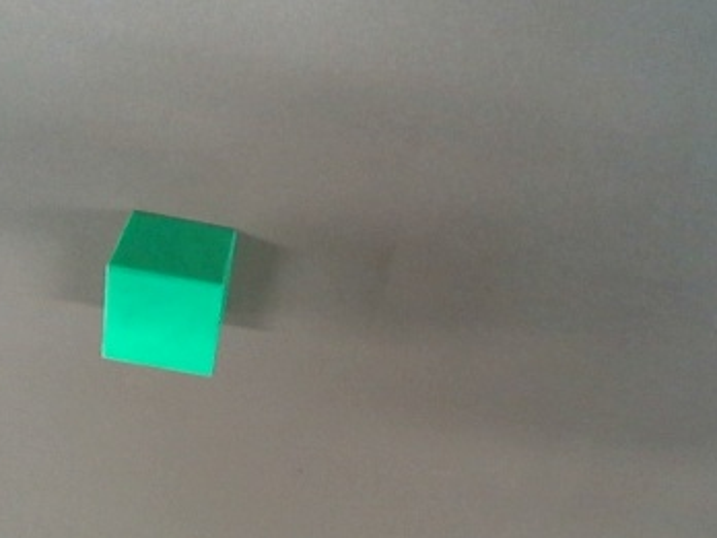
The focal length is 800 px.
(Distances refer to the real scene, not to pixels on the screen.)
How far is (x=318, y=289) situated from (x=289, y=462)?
0.083 metres

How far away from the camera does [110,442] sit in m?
0.308

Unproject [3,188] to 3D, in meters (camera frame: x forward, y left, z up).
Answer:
(0.251, 0.114, 0.026)

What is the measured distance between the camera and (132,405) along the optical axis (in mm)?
298

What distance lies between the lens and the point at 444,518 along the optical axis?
0.329 meters

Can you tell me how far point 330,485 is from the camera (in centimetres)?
32.0

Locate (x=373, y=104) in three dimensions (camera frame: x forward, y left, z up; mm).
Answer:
(237, -4, 47)

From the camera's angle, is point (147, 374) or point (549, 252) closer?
point (549, 252)

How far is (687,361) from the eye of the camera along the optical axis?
0.941ft

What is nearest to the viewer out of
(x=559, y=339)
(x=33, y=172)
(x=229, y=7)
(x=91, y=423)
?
(x=229, y=7)

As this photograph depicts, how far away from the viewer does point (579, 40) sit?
228 millimetres

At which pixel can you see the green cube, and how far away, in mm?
(169,293), 233 mm

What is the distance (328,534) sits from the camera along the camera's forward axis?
33.5cm

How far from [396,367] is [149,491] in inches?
4.75

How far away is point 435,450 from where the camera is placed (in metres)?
0.310

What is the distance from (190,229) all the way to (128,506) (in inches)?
5.59

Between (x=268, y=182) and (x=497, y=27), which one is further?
(x=268, y=182)

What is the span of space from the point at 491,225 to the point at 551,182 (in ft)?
0.073
